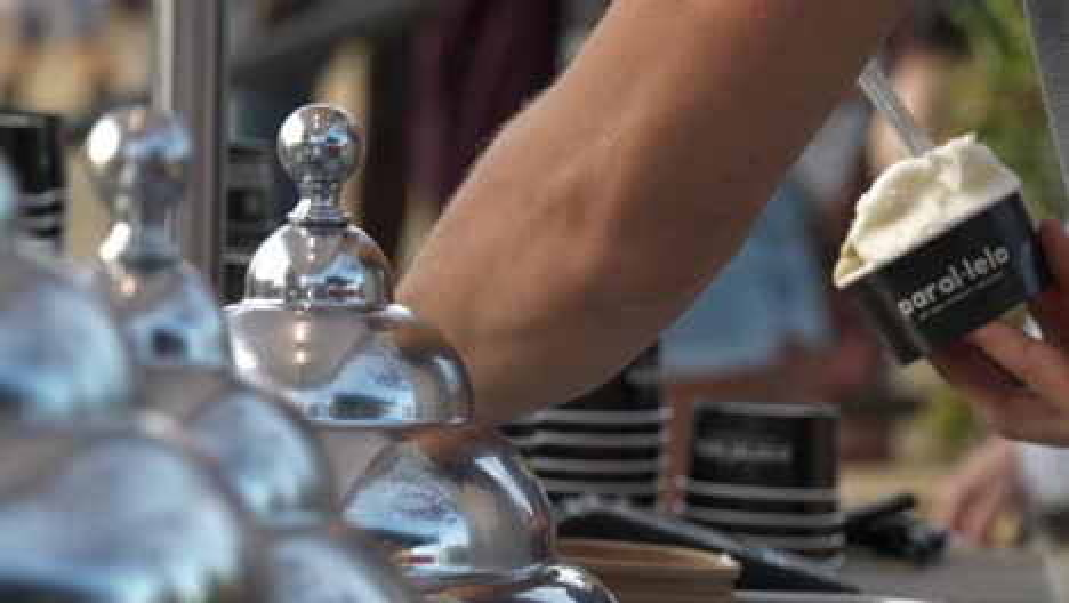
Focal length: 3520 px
Q1. Depth to the black paper ice cream cup at <953, 282>, please. Give it in m. Leave out the unit.
A1. 1.55

Q2. What's the minimum gripper opening that fits around the stack of black cups at <768, 476> in m? Leave out the unit.
A2. 0.09

Q3. Depth estimate for the stack of black cups at <768, 476>, please. Give it in m. Leave out the unit.
A3. 1.98

